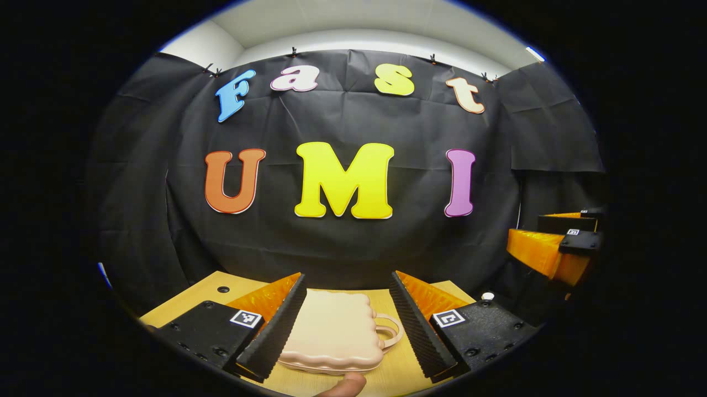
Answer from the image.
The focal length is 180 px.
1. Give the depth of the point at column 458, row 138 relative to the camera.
About 587 millimeters
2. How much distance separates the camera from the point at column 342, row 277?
About 587 millimeters
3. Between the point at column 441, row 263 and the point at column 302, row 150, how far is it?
About 737 millimeters
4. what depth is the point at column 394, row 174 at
About 585 millimeters
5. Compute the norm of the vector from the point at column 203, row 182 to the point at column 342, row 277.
About 716 millimeters
